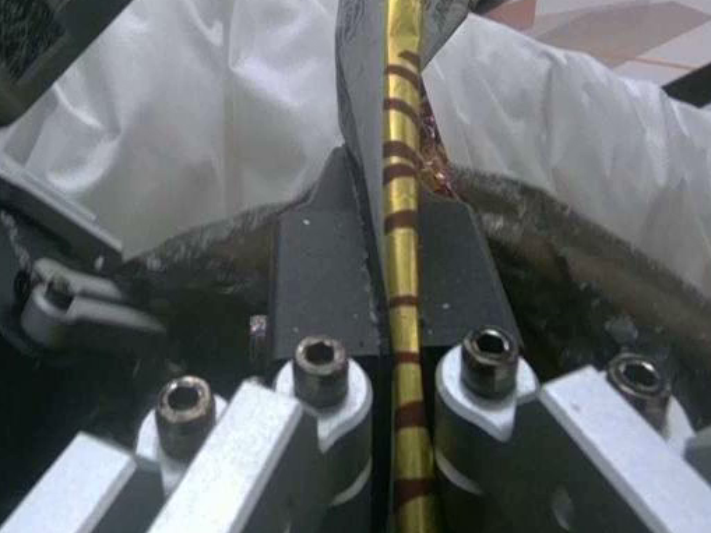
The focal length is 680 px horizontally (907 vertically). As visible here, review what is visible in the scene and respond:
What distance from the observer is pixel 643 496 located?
0.073 metres

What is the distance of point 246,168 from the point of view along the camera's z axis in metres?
0.446

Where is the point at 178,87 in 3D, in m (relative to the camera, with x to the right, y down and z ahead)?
(-0.116, -0.088, 0.428)

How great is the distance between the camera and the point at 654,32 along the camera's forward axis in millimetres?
887

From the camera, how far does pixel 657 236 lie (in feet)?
1.973

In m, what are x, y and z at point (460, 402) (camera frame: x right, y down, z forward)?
(0.014, 0.014, 0.099)

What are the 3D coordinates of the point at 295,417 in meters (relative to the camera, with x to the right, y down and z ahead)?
(-0.008, 0.014, 0.084)

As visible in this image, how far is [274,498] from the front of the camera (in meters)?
0.079

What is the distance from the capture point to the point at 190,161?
42.2 cm

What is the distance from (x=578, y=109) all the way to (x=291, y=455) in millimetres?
552

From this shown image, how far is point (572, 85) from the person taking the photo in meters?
0.589

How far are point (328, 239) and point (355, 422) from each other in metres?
0.036

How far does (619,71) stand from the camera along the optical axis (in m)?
0.818

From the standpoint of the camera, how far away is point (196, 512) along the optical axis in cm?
7.2
